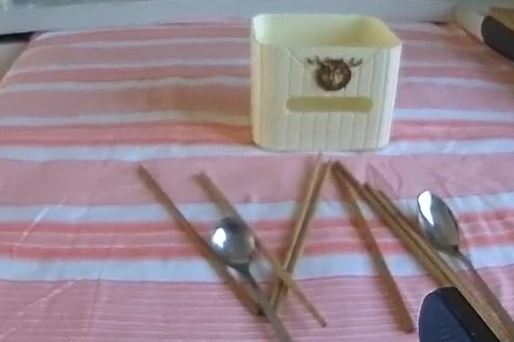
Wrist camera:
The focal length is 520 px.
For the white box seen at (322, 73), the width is one hundred sixty millimetres.
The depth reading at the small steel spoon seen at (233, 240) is four hundred twenty-nine millimetres.
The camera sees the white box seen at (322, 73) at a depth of five hundred thirty-two millimetres.
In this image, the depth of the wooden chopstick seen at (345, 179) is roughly five hundred twenty-six millimetres.
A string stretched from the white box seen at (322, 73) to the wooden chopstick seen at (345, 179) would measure one hundred thirteen millimetres.
